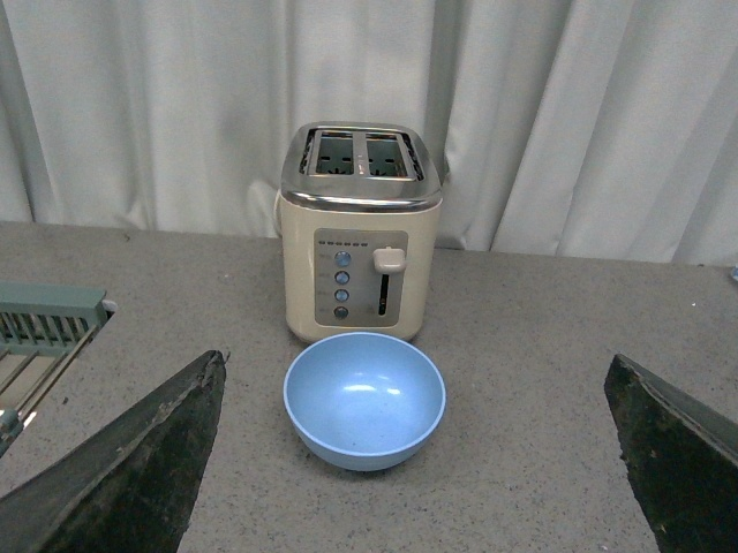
Distance from the claw tips to the blue bowl near (364, 394) is estimated at 0.354 m.
The camera depth at the cream toaster near (360, 190) is 0.409 m.
The side of the gripper that the cream toaster near (360, 190) is on is the left.
